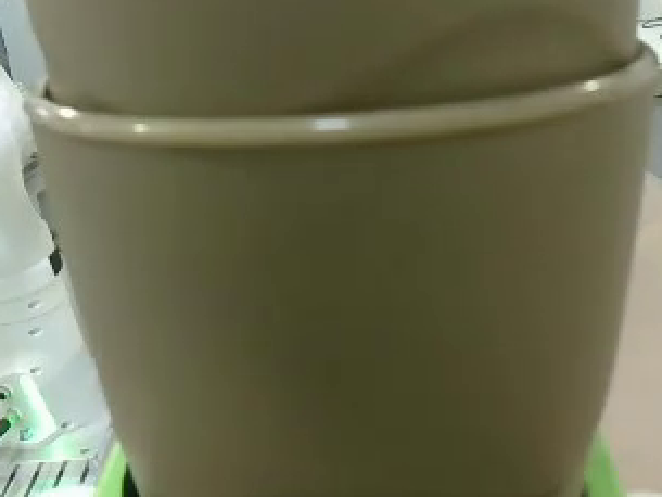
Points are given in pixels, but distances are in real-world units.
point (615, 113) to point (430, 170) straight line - 2.1 centimeters.
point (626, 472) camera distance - 46.7 centimeters.
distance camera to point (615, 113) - 7.3 centimeters.
